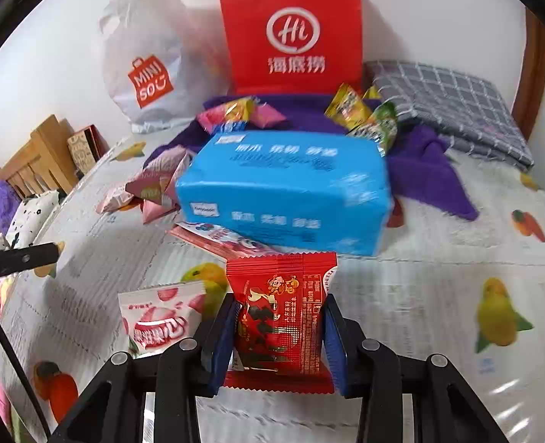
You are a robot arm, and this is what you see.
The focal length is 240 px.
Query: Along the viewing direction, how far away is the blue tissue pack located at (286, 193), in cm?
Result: The blue tissue pack located at (286, 193) has a depth from the camera of 14.8 cm.
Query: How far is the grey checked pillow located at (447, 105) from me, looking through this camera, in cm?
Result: The distance from the camera to the grey checked pillow located at (447, 105) is 28.4 cm.
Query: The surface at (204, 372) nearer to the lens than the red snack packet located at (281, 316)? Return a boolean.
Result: true
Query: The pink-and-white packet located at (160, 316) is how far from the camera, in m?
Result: The pink-and-white packet located at (160, 316) sits 0.130 m from the camera.
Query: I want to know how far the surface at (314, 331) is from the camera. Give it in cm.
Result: The surface at (314, 331) is at a depth of 8.8 cm.
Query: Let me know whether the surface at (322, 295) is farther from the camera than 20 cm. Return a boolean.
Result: false
